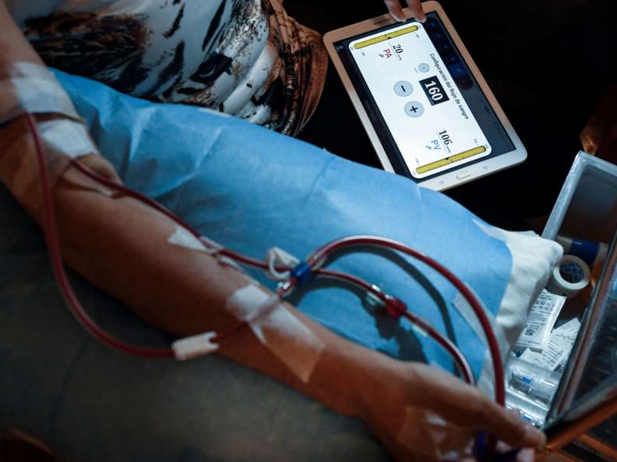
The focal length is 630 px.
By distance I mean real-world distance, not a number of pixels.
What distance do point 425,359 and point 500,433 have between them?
103 mm

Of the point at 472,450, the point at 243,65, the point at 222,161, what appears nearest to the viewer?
the point at 472,450

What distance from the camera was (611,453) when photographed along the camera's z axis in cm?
67

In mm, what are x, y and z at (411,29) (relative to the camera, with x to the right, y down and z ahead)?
(170, -333, 1040)

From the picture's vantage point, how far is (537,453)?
0.65 metres

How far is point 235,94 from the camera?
962 mm

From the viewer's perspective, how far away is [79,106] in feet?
2.36

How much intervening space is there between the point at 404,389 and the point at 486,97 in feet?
1.97

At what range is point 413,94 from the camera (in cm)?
100

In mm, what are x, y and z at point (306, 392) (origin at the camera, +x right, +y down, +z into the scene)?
(-2, 153, 597)

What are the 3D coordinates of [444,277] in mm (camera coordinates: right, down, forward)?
(146, 50, 673)

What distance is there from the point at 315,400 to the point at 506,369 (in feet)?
0.98

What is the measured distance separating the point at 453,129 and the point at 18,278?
653 millimetres

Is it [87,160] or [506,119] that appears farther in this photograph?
[506,119]

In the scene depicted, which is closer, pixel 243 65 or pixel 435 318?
pixel 435 318

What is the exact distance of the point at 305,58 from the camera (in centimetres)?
106

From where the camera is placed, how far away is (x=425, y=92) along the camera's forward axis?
1000mm

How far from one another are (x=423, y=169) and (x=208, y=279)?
0.48 m

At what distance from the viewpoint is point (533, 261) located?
0.74 meters

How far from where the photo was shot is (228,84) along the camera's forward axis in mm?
935

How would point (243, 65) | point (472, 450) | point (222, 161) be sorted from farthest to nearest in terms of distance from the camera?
1. point (243, 65)
2. point (222, 161)
3. point (472, 450)

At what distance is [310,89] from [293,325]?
0.57 metres

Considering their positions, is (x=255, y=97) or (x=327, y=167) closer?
(x=327, y=167)
